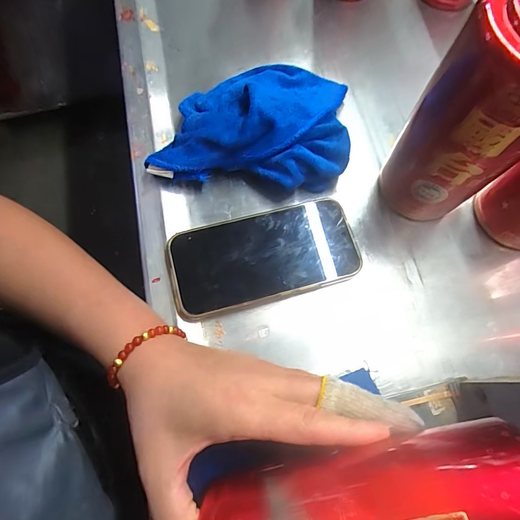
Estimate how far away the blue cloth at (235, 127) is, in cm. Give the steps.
Edge pixels: (148, 155), (344, 171)
Real size across the view ≈ 18.1 cm
Size in pixels = sqrt((344 - 148)^2 + (171 - 155)^2) = 197 px
Focal length ≈ 360 px
Depth = focal length * real size / size in pixels = 360 * 18.1 / 197 = 33.1 cm
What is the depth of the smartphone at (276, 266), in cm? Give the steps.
Edge pixels: (172, 281), (352, 233)
Real size across the view ≈ 15.9 cm
Size in pixels = sqrt((352 - 172)^2 + (281 - 233)^2) = 186 px
Depth = focal length * real size / size in pixels = 360 * 15.9 / 186 = 30.8 cm
